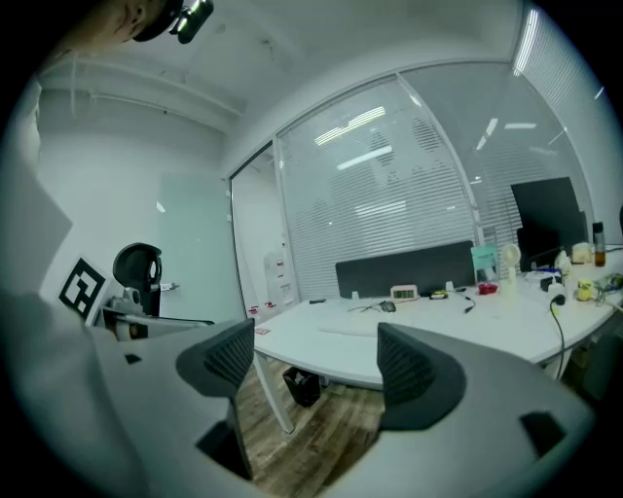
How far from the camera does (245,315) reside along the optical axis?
161.3cm

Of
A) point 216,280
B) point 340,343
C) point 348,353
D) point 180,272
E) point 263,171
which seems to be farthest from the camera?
point 263,171

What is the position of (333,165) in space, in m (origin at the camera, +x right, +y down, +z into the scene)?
(0.151, -0.624, 1.006)

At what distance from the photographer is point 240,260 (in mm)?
1993

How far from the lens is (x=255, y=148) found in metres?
1.44

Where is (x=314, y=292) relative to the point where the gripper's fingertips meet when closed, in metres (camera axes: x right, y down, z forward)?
(0.020, 0.270, 0.969)

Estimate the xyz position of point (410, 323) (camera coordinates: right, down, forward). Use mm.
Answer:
(353, 270, 444)

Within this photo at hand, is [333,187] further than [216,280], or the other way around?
[216,280]

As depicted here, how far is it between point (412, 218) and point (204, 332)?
0.96 metres

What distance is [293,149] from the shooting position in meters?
1.21

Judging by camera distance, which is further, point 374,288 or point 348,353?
point 374,288

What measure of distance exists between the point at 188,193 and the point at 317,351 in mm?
2009

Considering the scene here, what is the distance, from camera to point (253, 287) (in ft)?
6.79

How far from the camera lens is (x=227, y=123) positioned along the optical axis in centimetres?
183.6

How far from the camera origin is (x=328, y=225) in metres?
1.03

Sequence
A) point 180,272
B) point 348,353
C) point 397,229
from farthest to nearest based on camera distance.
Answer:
point 180,272 → point 397,229 → point 348,353

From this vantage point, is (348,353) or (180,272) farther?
(180,272)

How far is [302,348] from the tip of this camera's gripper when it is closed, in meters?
0.46

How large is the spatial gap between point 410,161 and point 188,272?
2.13 metres

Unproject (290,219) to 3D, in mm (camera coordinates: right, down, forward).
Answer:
(-188, -249, 1200)

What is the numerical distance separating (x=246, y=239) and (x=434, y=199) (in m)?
2.27

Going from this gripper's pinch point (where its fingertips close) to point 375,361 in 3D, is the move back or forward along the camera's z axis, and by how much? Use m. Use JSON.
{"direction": "forward", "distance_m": 0.217}

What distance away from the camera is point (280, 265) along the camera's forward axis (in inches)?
89.79

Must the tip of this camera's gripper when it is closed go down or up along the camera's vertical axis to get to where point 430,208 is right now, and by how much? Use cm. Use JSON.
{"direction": "up", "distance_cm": 28.5}

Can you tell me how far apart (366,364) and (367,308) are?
405 millimetres

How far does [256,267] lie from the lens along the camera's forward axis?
7.169ft

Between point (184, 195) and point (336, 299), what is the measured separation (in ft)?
6.34
